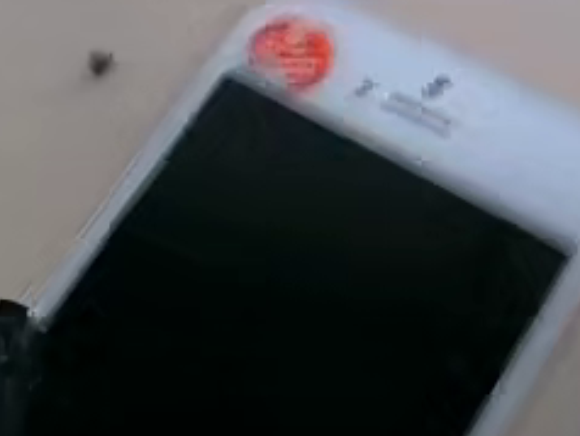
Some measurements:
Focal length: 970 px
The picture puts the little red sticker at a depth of five inches.
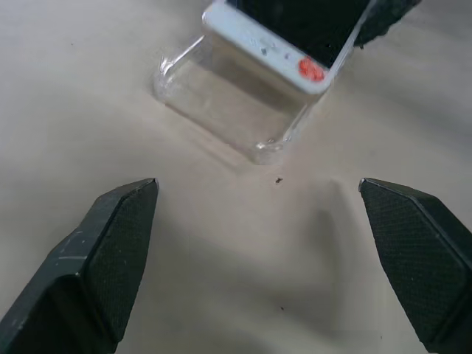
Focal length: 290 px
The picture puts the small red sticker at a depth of four inches.
